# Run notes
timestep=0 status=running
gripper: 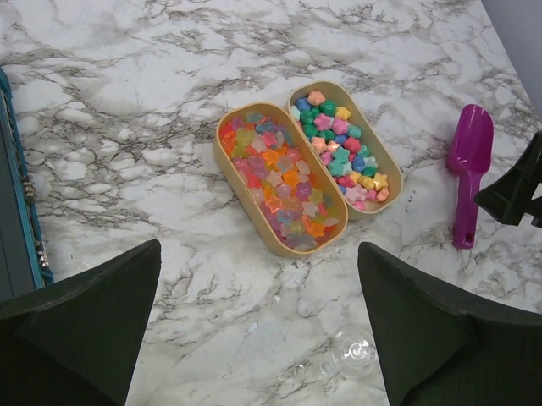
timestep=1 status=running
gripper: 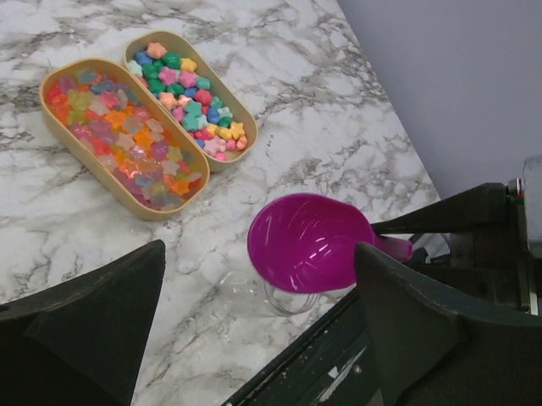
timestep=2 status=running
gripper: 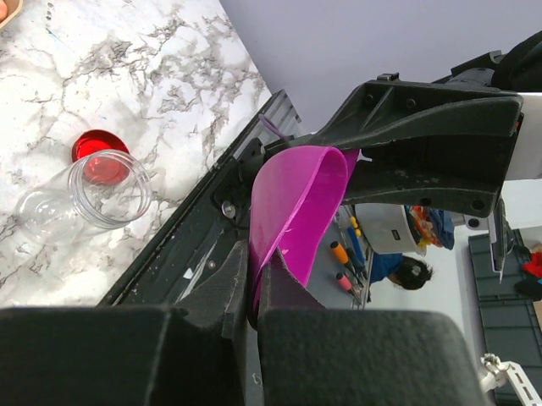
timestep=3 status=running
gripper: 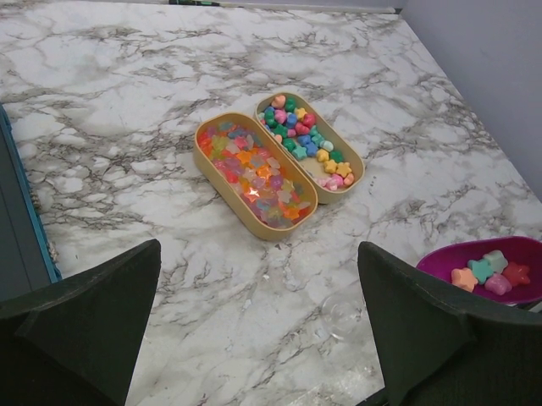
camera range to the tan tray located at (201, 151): 42.6 cm.
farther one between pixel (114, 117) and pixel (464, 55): Pixel (464, 55).
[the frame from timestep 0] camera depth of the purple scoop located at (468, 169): 49.3 cm.
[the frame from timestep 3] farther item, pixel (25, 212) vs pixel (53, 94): Pixel (53, 94).
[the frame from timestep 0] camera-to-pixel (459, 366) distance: 6.9 cm.
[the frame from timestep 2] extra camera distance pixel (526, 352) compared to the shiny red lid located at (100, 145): 114.0 cm.
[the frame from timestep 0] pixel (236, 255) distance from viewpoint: 38.1 cm.
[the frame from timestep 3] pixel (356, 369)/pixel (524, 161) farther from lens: Pixel (524, 161).
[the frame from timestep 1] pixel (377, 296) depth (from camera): 11.5 cm.
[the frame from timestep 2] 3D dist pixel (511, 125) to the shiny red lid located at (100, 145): 39.2 cm.
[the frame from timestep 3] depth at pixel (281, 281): 42.7 cm.
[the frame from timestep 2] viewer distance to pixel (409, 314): 3.3 cm.
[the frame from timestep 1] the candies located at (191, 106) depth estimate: 42.6 cm.
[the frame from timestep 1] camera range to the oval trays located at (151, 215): 36.2 cm.
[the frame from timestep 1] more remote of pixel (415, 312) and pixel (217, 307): Pixel (217, 307).
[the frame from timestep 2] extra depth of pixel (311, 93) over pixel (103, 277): 42.3 cm.
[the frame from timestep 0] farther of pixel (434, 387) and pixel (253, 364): Pixel (253, 364).
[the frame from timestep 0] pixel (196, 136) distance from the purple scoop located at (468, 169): 39.7 cm.
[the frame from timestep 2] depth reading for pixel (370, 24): 65.2 cm.
